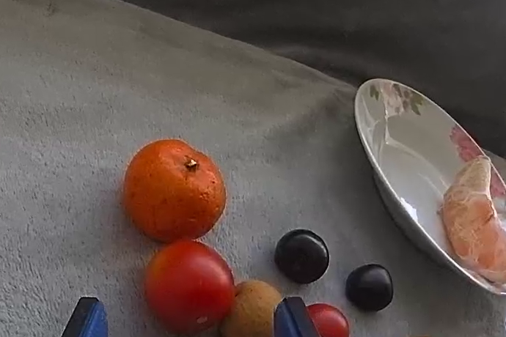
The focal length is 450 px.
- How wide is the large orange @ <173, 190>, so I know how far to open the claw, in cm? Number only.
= 3.9
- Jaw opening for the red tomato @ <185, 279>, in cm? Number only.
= 3.2
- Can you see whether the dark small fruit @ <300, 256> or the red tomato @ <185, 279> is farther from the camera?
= dark small fruit
